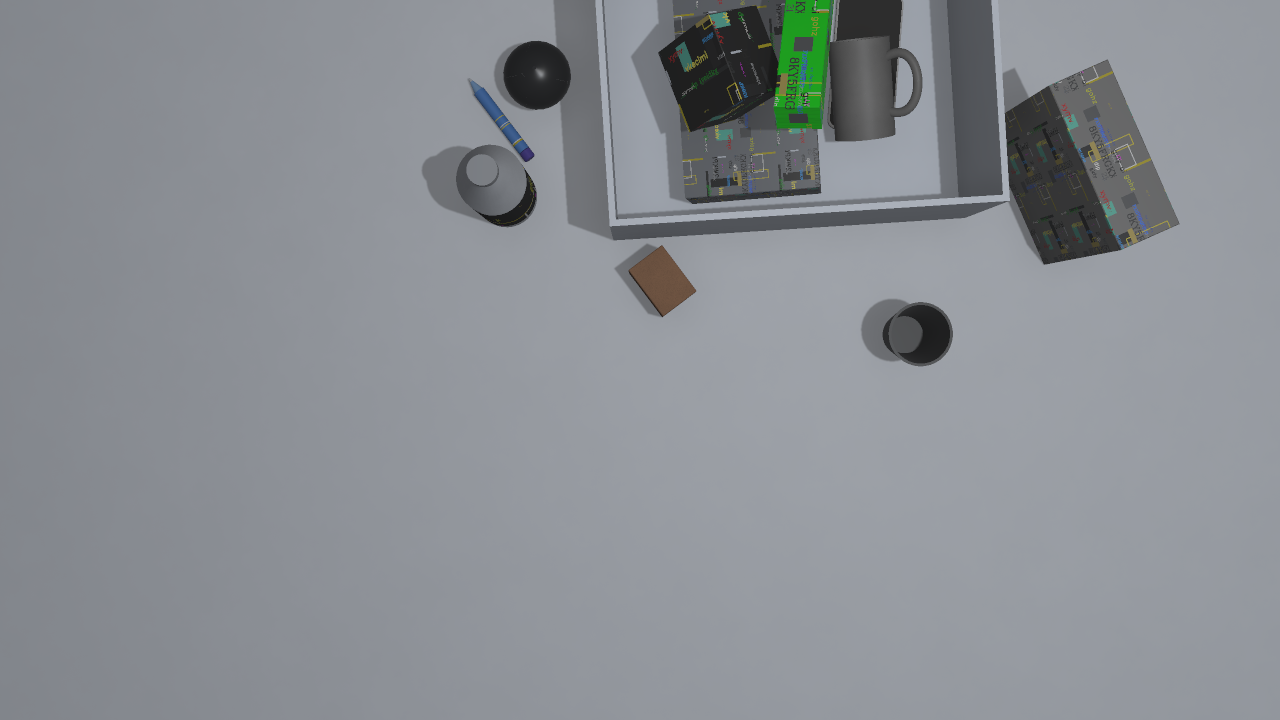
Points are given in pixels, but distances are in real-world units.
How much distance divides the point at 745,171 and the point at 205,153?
61.2cm

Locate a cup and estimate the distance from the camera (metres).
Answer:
(919, 334), 1.392 metres

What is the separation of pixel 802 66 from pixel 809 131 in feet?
0.385

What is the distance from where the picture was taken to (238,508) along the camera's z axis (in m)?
1.399

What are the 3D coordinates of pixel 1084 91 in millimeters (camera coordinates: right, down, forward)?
(423, -256, 1168)

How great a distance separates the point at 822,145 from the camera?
1.390m

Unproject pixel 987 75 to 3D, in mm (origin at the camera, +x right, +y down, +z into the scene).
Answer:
(354, -290, 1251)

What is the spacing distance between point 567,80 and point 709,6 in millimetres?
173

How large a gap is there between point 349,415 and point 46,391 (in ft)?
1.135

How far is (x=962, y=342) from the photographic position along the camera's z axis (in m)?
1.396

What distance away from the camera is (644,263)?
1.334 metres

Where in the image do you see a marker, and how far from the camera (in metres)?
[502,122], 1.379 metres

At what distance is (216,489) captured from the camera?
4.590 feet

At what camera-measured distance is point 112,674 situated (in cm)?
140.2

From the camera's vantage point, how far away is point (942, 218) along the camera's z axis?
138.2 centimetres

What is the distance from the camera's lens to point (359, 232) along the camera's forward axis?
54.91 inches
